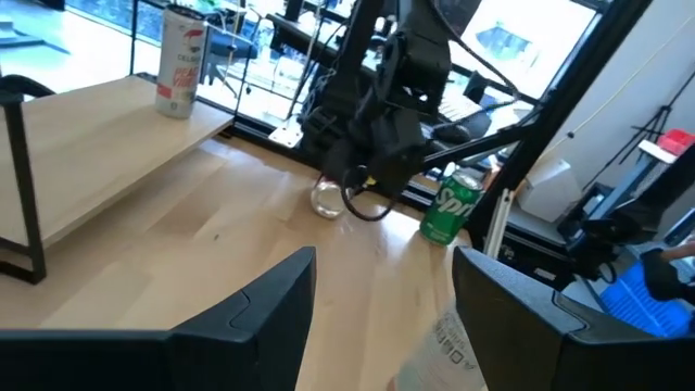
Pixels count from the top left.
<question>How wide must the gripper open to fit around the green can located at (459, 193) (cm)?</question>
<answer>Roughly 6.2 centimeters.</answer>
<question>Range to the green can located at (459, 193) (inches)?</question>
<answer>Looks like 22.2 inches.</answer>
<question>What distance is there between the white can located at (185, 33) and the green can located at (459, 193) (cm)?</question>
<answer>About 47.6 centimeters, straight-line.</answer>
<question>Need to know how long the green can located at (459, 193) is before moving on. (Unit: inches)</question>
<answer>That's around 5.2 inches.</answer>
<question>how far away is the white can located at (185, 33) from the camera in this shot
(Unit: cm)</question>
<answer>That's 49.8 centimeters.</answer>
